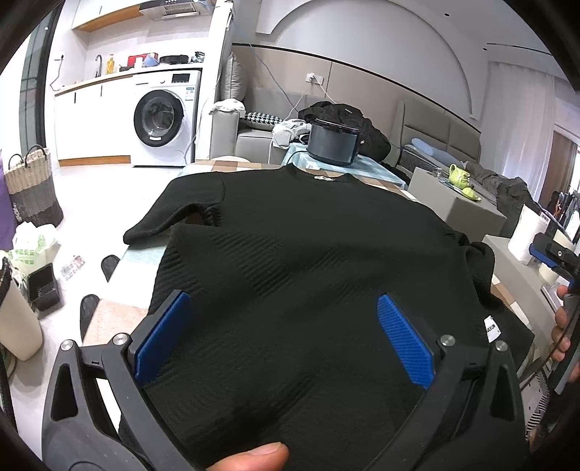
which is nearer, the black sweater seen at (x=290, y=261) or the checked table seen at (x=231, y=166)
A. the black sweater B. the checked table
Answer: A
